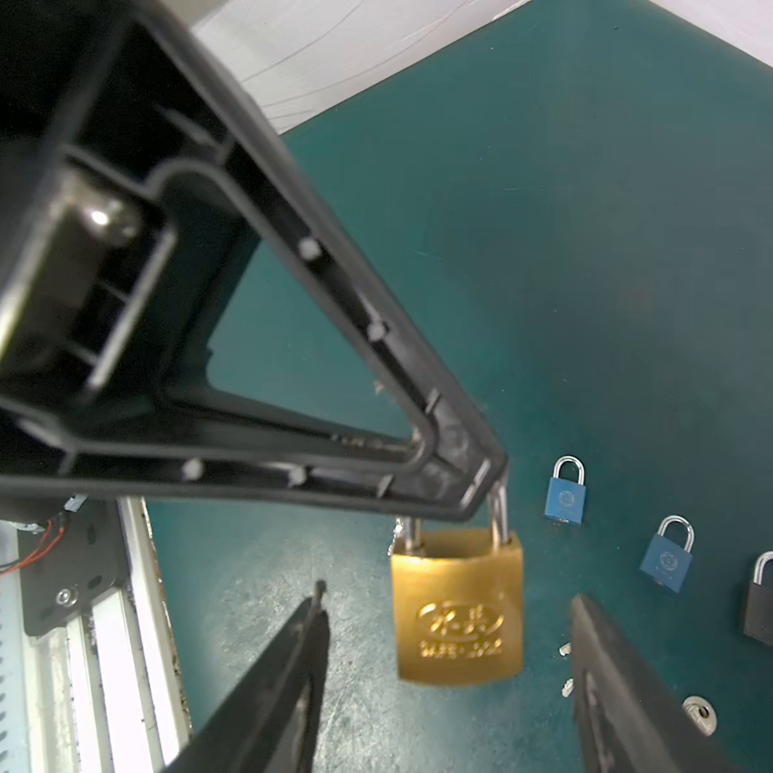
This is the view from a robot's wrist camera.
### A vertical line starts at the photo's centre and slides sideways. To reach a side edge without ever crossing the silver shackle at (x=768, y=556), which way should it slide, right or left?
left

### If someone said the silver shackle is nearer the camera than the brass padlock, would they be wrong or right?
wrong

### Suppose scene points in front of the lens get negative z values. Which object's z is the maximum of the two, the brass padlock or the silver shackle?
the brass padlock

